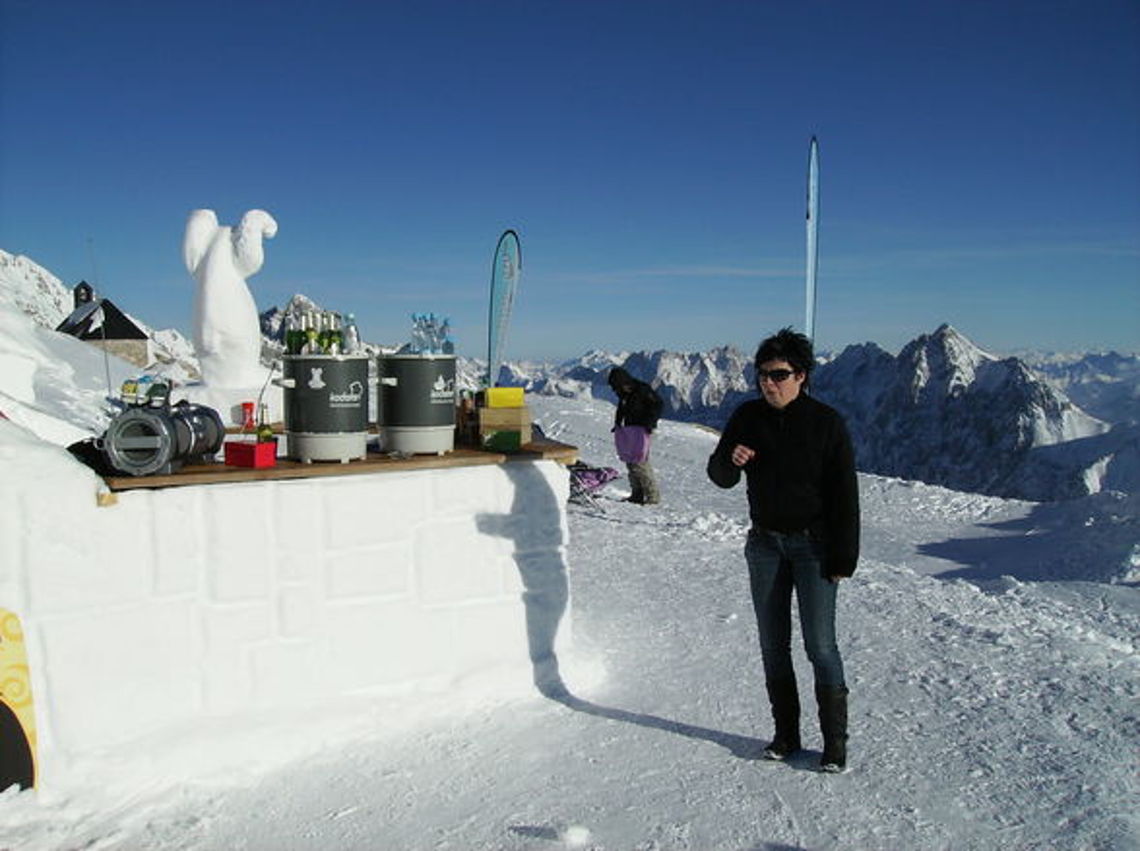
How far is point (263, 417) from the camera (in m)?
3.529
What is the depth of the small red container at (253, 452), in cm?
343.9
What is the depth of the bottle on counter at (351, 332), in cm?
367.8
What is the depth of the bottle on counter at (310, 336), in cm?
352.0
